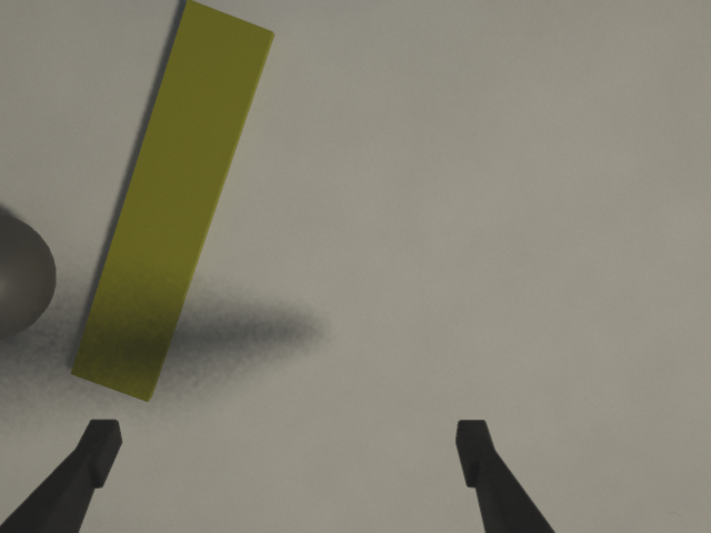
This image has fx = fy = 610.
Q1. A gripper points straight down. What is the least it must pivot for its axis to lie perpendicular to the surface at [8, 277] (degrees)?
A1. 50°

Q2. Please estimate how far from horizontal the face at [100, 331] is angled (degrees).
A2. 0°

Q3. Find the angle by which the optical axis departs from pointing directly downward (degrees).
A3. 9°

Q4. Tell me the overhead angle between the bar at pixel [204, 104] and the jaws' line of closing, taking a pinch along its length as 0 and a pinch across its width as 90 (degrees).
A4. 70°

